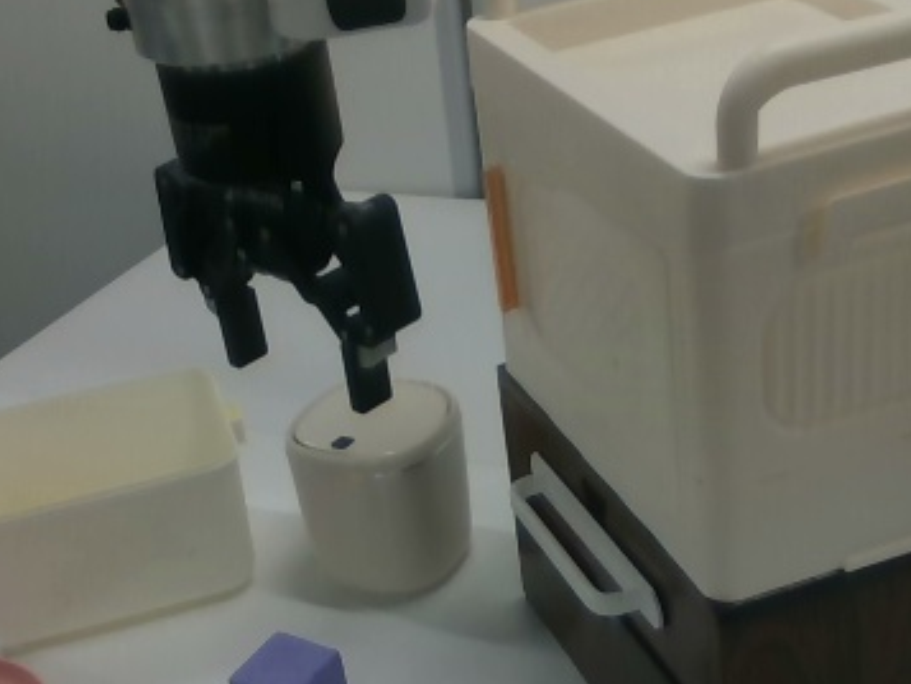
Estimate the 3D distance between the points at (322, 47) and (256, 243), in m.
0.094
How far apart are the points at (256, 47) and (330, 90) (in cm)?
5.0
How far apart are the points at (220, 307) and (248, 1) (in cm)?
17.8
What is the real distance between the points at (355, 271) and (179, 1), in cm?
13.0
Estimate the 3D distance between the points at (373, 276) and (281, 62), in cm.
10.1
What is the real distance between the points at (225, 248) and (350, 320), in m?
0.077
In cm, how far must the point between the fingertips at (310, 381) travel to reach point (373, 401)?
5.5
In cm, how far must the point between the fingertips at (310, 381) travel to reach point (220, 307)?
5.8
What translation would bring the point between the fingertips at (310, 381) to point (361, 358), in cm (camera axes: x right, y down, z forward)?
2.7, -0.5, -5.1
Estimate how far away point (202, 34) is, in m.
0.624
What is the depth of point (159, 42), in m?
0.634
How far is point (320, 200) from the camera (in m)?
0.680
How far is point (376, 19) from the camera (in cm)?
63.3
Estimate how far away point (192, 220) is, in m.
0.752
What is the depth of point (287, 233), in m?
0.692
